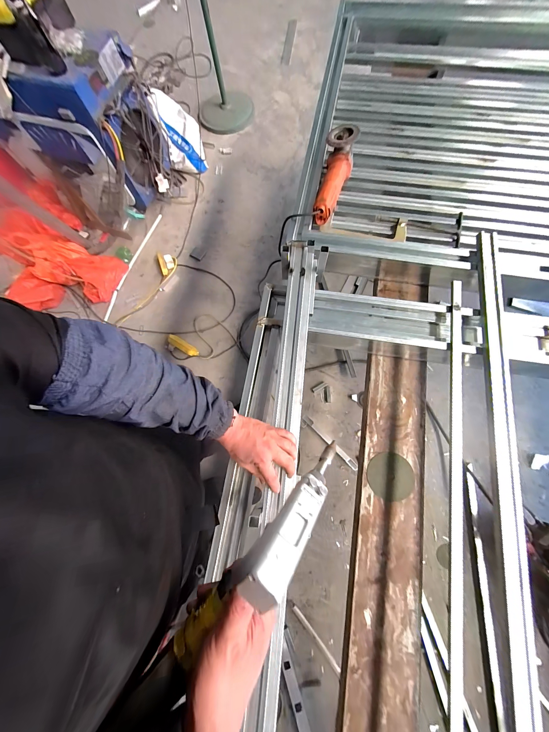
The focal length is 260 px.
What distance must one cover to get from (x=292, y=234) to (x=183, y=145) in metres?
1.461

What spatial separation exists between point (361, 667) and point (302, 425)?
84.3 centimetres

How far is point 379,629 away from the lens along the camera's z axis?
56.7cm

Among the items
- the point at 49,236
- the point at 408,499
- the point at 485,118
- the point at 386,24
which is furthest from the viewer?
the point at 49,236

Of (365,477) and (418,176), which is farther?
(418,176)

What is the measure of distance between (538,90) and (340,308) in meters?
1.137

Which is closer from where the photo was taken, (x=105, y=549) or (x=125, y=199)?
(x=105, y=549)

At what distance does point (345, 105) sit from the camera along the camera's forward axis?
0.905 metres

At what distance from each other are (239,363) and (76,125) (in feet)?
4.432

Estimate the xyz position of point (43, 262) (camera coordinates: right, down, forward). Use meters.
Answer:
(-1.244, -0.556, 1.414)

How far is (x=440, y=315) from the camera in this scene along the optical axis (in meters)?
0.662

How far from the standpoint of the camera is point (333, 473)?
1.255 meters

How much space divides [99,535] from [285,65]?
290.1 centimetres

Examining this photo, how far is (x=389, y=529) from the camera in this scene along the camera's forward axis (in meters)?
0.615

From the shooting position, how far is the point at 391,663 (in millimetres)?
550

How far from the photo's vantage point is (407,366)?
71.5 cm

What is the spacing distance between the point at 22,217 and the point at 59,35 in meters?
0.836

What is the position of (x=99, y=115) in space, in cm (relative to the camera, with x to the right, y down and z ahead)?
(-80.7, -115.9, 121.5)

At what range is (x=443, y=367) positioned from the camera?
1.330m

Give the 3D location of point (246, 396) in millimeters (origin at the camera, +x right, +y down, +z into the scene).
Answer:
(-68, 75, 647)

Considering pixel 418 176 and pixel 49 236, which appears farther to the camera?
pixel 49 236

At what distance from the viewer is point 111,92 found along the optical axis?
1236mm

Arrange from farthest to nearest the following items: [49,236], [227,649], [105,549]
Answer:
[49,236]
[227,649]
[105,549]
